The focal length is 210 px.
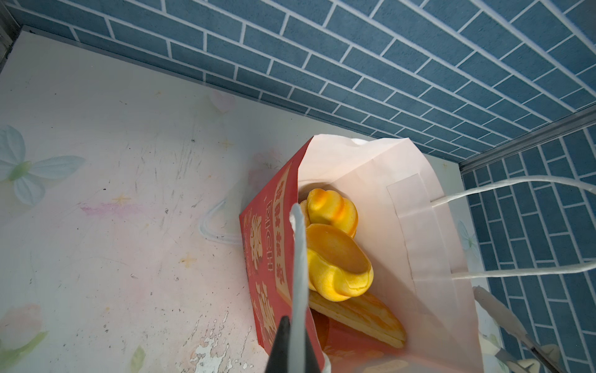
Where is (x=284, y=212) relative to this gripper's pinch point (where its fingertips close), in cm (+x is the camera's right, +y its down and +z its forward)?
(-0.4, -4.5, 5.5)

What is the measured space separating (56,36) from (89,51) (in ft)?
0.17

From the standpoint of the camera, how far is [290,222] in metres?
0.14

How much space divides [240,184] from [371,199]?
0.26 metres

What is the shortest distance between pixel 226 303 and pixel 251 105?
0.38 m

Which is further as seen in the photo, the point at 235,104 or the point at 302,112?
the point at 302,112

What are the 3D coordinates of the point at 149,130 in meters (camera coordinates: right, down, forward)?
(-0.253, -0.122, 0.374)

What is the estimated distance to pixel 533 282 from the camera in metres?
0.59

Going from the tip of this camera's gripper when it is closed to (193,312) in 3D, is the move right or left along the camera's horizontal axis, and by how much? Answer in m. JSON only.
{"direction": "left", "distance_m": 0.152}

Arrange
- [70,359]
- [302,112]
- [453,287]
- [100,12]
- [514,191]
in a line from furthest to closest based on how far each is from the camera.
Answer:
[514,191]
[302,112]
[100,12]
[70,359]
[453,287]

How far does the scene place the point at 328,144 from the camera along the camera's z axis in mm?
180

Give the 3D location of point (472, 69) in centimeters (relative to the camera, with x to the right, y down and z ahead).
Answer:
(36.9, -25.4, 42.5)

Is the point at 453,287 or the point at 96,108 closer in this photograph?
the point at 453,287

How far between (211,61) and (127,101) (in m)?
0.17

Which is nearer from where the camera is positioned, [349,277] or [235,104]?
[349,277]

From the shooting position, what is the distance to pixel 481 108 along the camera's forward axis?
1.732 feet

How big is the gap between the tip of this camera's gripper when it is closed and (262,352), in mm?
325

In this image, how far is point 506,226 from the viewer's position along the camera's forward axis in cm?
66.2

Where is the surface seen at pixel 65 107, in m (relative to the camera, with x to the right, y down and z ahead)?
(-0.362, -0.145, 0.337)

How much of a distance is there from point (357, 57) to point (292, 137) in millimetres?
192

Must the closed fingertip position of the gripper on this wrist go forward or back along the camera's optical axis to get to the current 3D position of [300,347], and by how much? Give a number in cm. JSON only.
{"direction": "back", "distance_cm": 2.1}

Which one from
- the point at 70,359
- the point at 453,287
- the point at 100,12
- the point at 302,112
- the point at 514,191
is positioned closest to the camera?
the point at 453,287

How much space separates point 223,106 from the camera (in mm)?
439

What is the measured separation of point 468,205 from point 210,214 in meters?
0.89

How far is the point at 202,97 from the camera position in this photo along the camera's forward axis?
1.399 feet

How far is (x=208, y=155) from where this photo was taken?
40.2cm

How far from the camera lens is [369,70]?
42.5 cm
